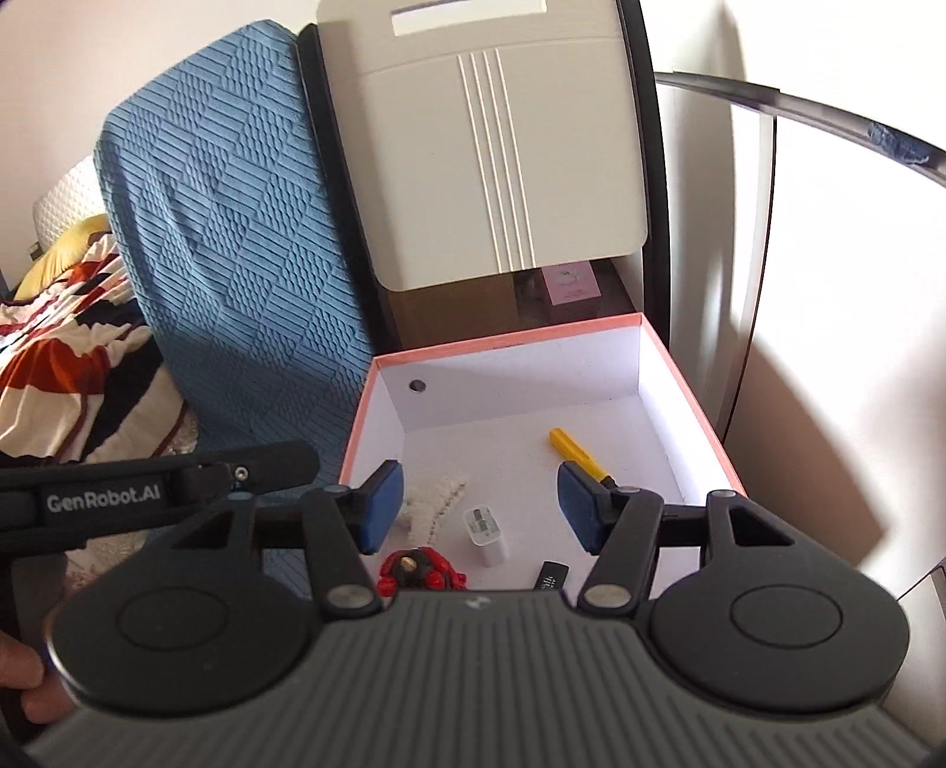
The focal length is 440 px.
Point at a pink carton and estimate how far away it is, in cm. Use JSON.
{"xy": [571, 284], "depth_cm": 132.0}
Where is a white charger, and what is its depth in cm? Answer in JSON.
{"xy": [485, 529], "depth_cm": 36.9}
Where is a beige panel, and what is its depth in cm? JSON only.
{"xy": [503, 160], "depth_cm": 40.5}
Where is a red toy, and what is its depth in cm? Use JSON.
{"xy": [423, 570], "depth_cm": 30.4}
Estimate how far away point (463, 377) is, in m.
0.504
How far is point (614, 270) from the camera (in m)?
1.434
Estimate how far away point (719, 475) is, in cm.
29.5
